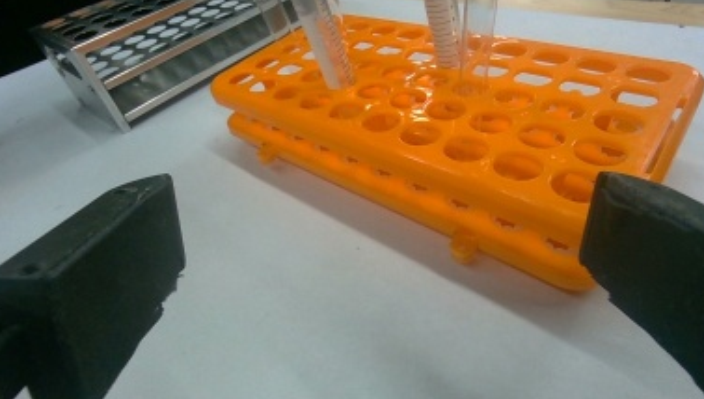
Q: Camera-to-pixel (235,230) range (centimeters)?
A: 22.8
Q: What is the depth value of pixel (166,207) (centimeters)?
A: 8.2
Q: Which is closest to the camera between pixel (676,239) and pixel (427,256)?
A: pixel (676,239)
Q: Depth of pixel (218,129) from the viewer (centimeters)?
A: 31.0
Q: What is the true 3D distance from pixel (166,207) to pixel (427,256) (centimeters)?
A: 13.7
